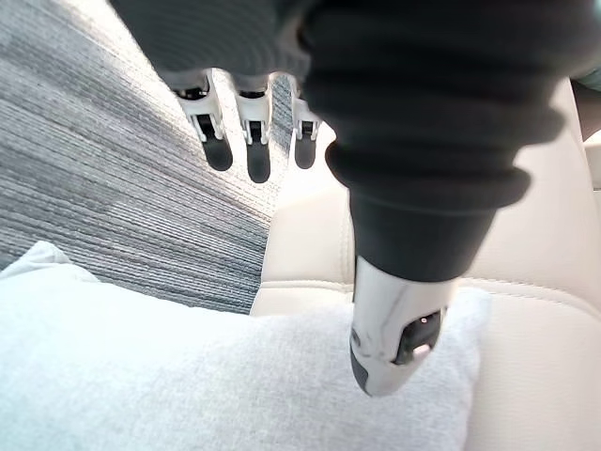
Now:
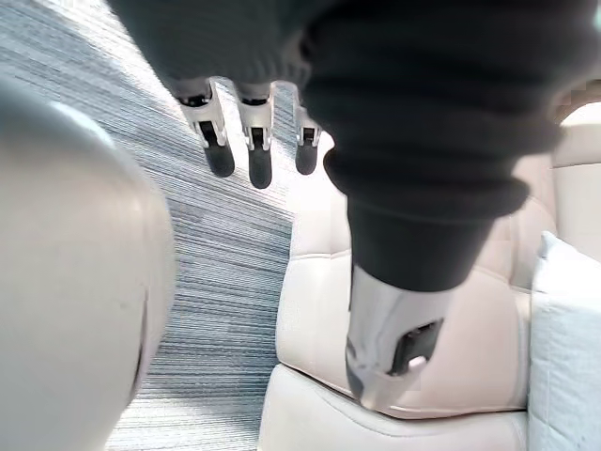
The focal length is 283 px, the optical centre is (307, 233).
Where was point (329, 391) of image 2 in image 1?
out of view
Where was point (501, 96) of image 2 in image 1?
on the gripper
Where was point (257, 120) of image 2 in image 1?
moved
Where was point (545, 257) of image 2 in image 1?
out of view
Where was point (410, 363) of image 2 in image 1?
on the gripper
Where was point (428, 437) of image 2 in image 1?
out of view
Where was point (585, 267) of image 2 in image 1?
out of view
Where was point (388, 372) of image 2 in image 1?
on the gripper
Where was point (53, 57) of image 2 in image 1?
out of view
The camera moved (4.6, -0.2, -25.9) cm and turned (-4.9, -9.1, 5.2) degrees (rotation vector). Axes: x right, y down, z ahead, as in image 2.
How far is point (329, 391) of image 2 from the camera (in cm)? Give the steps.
Match in image 1: out of view, so can't triangulate
Depth by eye ≈ 40.5 cm
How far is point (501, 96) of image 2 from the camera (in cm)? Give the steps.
Match in image 1: it moves with the camera, so can't triangulate
Depth by eye ≈ 4.6 cm
